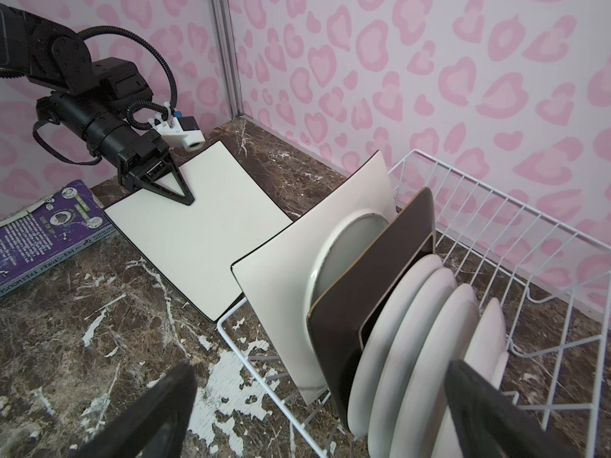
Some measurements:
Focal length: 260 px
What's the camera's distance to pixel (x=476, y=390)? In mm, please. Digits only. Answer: 71
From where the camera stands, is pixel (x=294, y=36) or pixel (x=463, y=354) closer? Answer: pixel (x=463, y=354)
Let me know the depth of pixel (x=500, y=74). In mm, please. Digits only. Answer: 359
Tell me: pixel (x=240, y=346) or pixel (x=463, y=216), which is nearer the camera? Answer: pixel (x=240, y=346)
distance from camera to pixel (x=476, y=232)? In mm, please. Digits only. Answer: 500
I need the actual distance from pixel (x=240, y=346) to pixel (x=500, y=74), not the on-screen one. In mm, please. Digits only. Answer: 527
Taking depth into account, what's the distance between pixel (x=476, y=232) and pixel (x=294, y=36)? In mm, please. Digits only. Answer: 539
